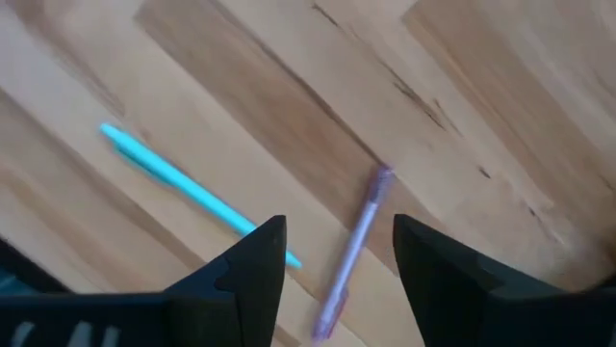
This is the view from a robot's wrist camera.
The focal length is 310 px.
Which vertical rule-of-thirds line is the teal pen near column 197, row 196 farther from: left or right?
right
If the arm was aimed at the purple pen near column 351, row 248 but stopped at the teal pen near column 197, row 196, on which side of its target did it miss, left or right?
left
